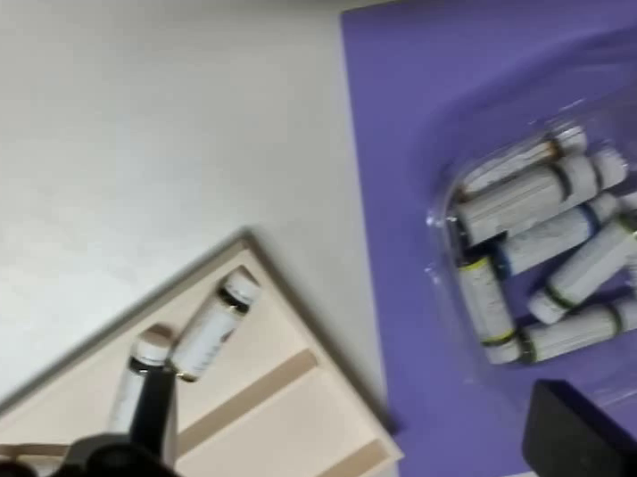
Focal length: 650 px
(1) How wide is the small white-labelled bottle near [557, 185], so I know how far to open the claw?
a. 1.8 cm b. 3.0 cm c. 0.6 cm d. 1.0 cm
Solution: b. 3.0 cm
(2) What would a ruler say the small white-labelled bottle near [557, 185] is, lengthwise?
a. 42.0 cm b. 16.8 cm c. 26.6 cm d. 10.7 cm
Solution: d. 10.7 cm
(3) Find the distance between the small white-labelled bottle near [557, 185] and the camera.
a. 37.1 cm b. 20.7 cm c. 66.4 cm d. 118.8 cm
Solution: a. 37.1 cm
